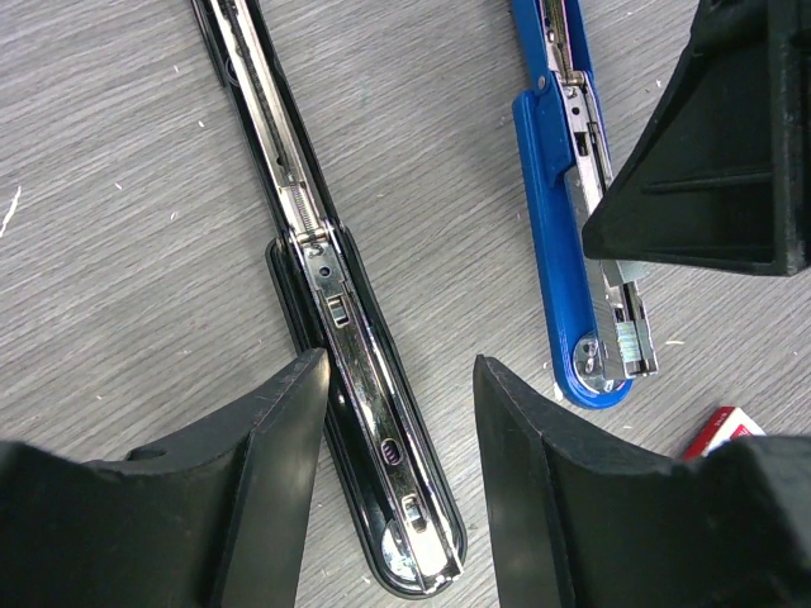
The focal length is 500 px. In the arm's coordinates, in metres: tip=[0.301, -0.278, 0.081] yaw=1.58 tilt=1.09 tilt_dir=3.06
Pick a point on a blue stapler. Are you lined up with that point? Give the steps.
Blue stapler: pixel (601, 342)
Going straight down, the gripper lands at: (382, 370)
Error right in the picture ~ 0.094 m
Error up in the picture ~ 0.014 m
Picture right, in the arm's axes = (cos(yaw), sin(yaw)) = (cos(1.58), sin(1.58)) = (-0.009, 1.000)
Picture up, in the arm's axes = (-sin(yaw), cos(yaw)) = (-1.000, -0.009)
Move = error right * picture right + error up * picture up = 0.094 * (-0.009, 1.000) + 0.014 * (-1.000, -0.009) = (-0.015, 0.094) m
Target = tip + move = (0.301, -0.278) + (-0.015, 0.094) = (0.286, -0.184) m
Length of the move = sqrt((-0.015)**2 + 0.094**2) = 0.095 m
Lined up (within 0.02 m)? 0.095 >= 0.02, so no
